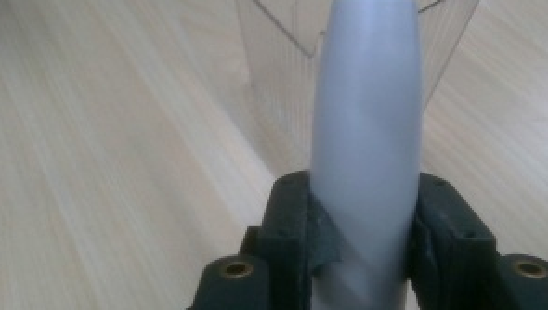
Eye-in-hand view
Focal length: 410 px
Between pixel x=530, y=80 and pixel x=387, y=182, what's closest to the camera?
=> In the comparison between pixel x=530, y=80 and pixel x=387, y=182, the closer to the camera is pixel x=387, y=182.
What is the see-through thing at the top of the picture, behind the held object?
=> A clear container with flat sides
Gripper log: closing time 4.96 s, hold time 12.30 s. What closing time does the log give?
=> 4.96 s
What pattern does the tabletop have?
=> Pale wood grain
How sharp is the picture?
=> The picture is soft and slightly blurry overall.
When you look at this picture and think about how far things are from the camera, which would you say is nearer, the point near x=365, y=140 or pixel x=25, y=12?
=> Measured from the camera, the closer of the point near x=365, y=140 and pixel x=25, y=12 is the point near x=365, y=140.
